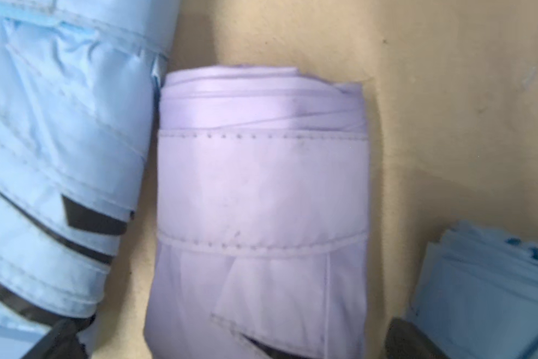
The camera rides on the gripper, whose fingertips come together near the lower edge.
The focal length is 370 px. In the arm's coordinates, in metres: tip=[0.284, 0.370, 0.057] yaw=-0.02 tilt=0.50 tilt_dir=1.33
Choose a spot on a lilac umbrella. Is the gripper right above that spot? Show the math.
Lilac umbrella: pixel (261, 243)
Where the gripper would land: (237, 347)
Gap right in the image ≈ 0.006 m
Gap up in the image ≈ 0.025 m
Image right, in the arm's axes = (cos(yaw), sin(yaw)) = (cos(-0.02), sin(-0.02)) = (1.000, -0.020)
Image up, in the arm's axes = (-sin(yaw), cos(yaw)) = (0.020, 1.000)
Move = gap right × image right + gap up × image up = 0.006 × (1.000, -0.020) + 0.025 × (0.020, 1.000) = (0.007, 0.025) m
New position = tip + move = (0.284, 0.370) + (0.007, 0.025) = (0.291, 0.395) m
Distance to move = √(0.007² + 0.025²) = 0.026 m
Lined up (within 0.02 m)? 0.026 ≥ 0.02, so no
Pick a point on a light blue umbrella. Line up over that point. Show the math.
Light blue umbrella: pixel (53, 85)
Where the gripper would land: (237, 347)
Gap right in the image ≈ -0.047 m
Gap up in the image ≈ 0.062 m
Image right, in the arm's axes = (cos(yaw), sin(yaw)) = (cos(-0.02), sin(-0.02)) = (1.000, -0.020)
Image up, in the arm's axes = (-sin(yaw), cos(yaw)) = (0.020, 1.000)
Move = gap right × image right + gap up × image up = -0.047 × (1.000, -0.020) + 0.062 × (0.020, 1.000) = (-0.046, 0.063) m
New position = tip + move = (0.284, 0.370) + (-0.046, 0.063) = (0.238, 0.433) m
Distance to move = √((-0.046)² + 0.063²) = 0.078 m
Already lined up (within 0.02 m)? 0.078 ≥ 0.02, so no
